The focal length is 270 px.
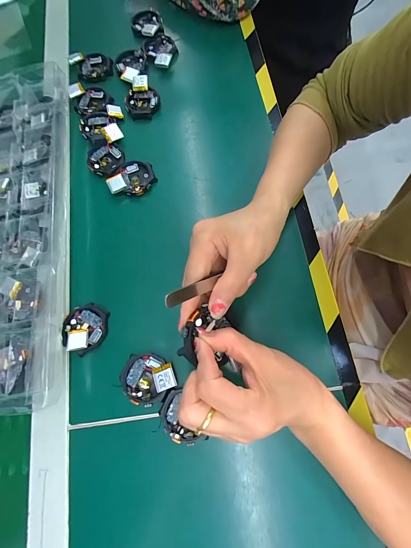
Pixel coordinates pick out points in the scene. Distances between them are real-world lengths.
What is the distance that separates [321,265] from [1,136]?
466mm

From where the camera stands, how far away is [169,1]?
43.9cm

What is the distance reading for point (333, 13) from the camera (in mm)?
548

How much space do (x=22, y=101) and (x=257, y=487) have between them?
0.554 m

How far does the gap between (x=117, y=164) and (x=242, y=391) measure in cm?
32.7

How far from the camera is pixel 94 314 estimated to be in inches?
11.82

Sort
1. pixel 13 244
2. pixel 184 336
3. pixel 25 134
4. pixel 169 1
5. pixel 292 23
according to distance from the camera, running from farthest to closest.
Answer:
pixel 292 23 > pixel 169 1 > pixel 25 134 > pixel 13 244 > pixel 184 336

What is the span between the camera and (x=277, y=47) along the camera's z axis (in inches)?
21.95

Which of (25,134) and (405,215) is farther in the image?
(25,134)

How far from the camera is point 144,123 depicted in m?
0.383

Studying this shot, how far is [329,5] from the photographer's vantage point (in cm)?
52.9

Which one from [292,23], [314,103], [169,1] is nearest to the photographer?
[314,103]

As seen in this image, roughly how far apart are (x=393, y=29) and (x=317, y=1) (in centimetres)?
43.8

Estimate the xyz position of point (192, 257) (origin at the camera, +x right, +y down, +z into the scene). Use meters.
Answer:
(-0.010, -0.013, 0.209)

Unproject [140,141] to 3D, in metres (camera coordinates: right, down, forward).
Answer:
(-0.091, -0.187, 0.375)

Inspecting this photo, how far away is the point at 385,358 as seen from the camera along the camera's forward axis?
1.137 feet

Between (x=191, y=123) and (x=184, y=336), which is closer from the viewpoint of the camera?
(x=184, y=336)

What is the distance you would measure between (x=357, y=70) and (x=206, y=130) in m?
0.190

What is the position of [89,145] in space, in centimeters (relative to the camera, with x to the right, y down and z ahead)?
(-16.0, -17.7, 36.5)

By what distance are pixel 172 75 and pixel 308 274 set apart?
1.228 feet

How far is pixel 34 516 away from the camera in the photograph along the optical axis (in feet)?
0.837

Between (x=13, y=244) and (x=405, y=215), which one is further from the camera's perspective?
(x=13, y=244)

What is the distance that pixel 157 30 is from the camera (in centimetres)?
41.1
